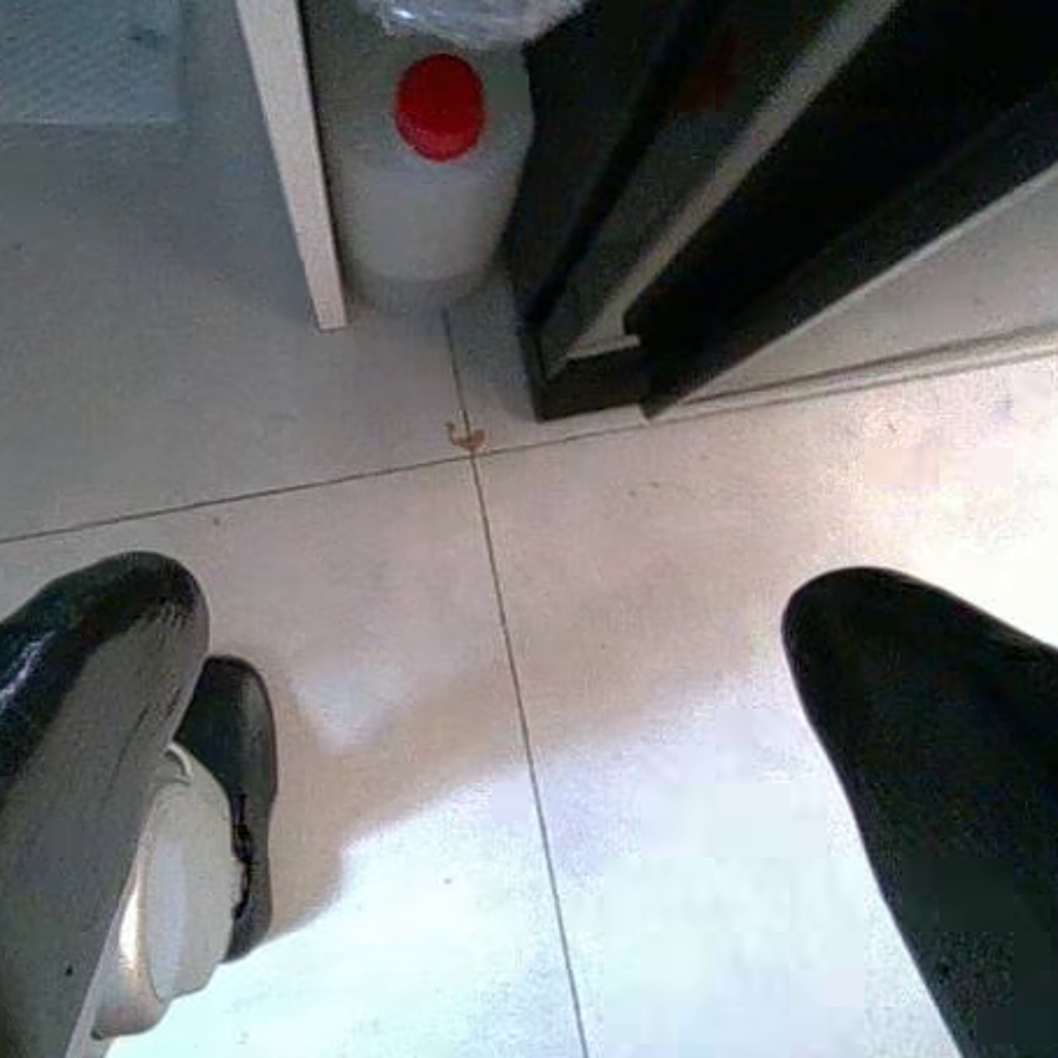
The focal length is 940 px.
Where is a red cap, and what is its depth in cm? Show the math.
Location: (441, 92)
Edge pixels: (439, 54), (439, 159)
Span in the image = 159 - 54 = 105 px
Real span ≈ 4.9 cm
Distance from the camera = focal length × real span / span in the image = 940 × 4.9 / 105 = 43.9 cm
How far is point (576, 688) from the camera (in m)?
0.666
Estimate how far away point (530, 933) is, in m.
0.651
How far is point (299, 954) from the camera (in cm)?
63.9
